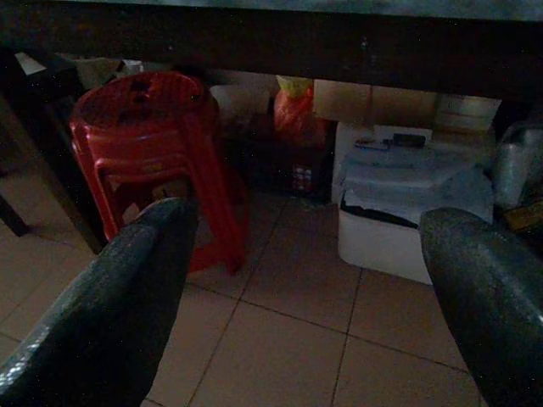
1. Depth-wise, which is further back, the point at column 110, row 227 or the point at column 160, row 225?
point at column 110, row 227
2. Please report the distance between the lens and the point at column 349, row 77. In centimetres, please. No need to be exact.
37
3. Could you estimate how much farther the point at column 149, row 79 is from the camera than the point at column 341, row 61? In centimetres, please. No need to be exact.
43
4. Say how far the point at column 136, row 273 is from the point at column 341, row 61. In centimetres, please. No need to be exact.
35
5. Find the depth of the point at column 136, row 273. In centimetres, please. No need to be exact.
7
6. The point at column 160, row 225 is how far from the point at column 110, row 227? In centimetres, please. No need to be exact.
79
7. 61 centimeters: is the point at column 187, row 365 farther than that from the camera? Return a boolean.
True
